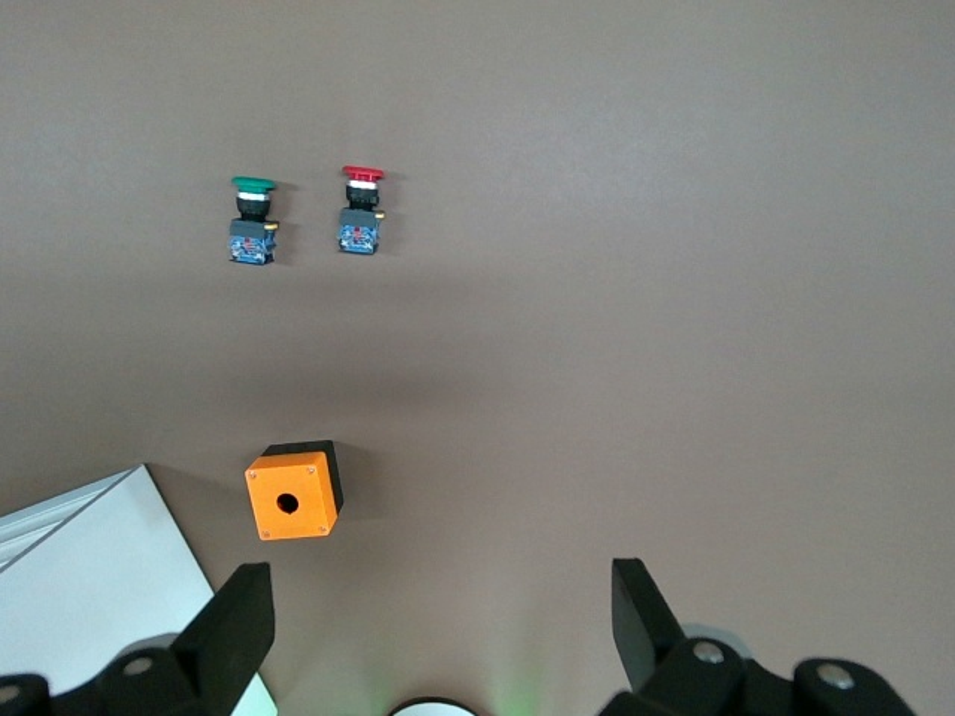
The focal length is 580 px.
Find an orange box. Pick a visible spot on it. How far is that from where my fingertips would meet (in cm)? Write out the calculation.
Where the fingertips would meet: at (442, 570), depth ≈ 16.4 cm
Orange box: at (293, 484), depth ≈ 56.3 cm
Ahead = object depth - fingertip depth = 56.3 - 16.4 = 39.9 cm
Right of the fingertips ≈ -17.3 cm
Down from the fingertips ≈ 6.1 cm
Distance = √(ahead² + right² + down²) = √(39.9² + (-17.3)² + 6.1²) = 43.9 cm
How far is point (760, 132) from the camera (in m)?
0.531
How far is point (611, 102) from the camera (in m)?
0.527
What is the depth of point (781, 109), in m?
0.525
